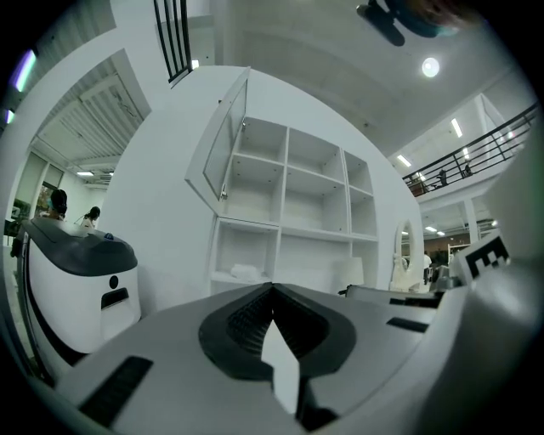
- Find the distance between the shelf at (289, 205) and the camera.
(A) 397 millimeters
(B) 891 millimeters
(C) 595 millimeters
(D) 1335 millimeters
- (B)
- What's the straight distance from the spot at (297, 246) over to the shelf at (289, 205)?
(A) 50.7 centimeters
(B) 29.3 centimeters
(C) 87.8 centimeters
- (B)
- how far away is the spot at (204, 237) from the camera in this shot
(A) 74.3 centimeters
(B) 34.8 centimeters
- (A)
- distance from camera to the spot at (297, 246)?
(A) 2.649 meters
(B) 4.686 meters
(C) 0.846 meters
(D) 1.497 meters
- (C)
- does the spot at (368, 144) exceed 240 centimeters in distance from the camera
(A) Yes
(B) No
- (B)
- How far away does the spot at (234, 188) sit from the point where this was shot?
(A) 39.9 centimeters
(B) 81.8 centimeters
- (B)
